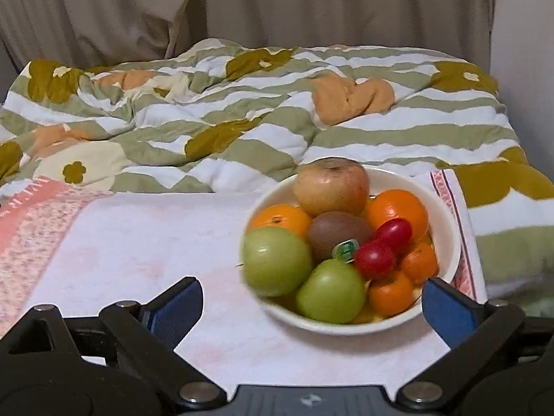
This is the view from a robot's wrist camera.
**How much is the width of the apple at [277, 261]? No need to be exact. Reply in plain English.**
To fit around the apple at [277, 261], the fingers should spread 52 mm.

